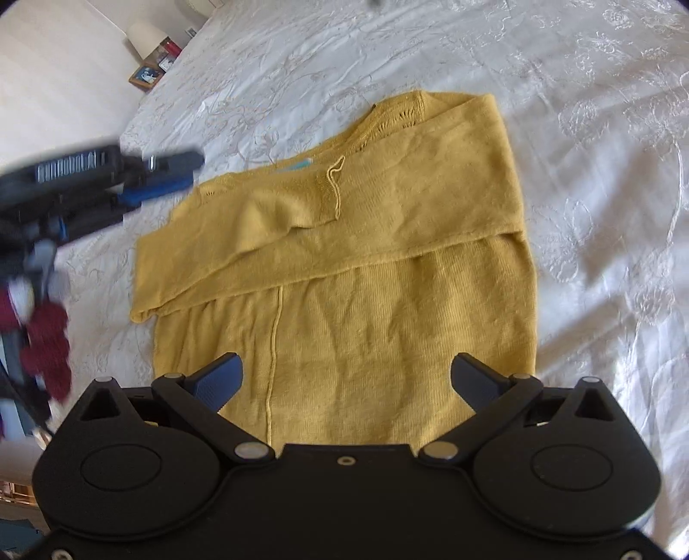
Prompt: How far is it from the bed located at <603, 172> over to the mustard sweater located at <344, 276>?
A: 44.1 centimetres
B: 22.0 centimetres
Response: B

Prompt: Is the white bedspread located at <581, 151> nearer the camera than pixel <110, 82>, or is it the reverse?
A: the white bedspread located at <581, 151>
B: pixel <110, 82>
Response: A

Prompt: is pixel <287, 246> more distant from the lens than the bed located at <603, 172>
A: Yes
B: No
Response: A

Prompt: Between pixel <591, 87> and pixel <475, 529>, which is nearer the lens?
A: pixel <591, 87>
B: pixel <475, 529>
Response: B

